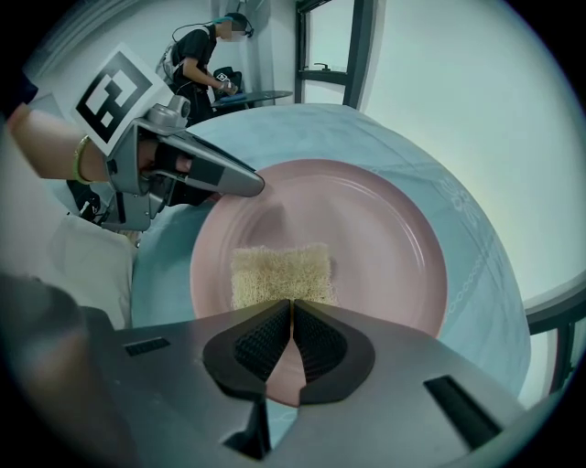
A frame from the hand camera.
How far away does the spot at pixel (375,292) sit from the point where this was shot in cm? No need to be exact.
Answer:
12 centimetres.
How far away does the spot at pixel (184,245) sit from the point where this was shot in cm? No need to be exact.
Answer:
15 centimetres.
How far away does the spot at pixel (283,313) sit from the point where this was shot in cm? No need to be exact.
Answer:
9 centimetres.
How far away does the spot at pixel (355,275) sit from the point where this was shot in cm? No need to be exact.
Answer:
13 centimetres.
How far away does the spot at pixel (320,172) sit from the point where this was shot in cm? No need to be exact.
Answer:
18 centimetres.
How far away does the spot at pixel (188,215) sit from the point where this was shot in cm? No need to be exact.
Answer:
17 centimetres.
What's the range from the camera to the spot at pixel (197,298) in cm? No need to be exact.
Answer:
9 centimetres.
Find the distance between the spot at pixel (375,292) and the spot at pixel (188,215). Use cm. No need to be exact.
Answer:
25 centimetres.
